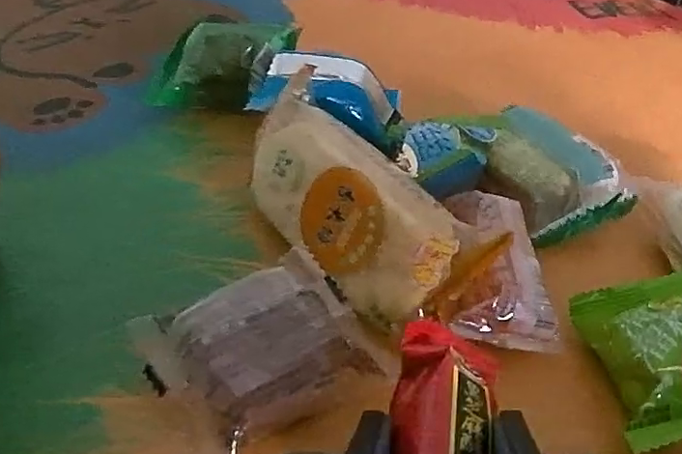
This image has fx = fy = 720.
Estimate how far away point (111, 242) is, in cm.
22.3
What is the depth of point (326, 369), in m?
0.178
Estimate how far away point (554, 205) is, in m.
0.256
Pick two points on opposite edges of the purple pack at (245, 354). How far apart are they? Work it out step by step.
Physical size ≈ 5.2 cm
Opposite edges: (172, 398), (339, 299)
Size in pixels = √((339 - 172)² + (398 - 299)²) = 194 px
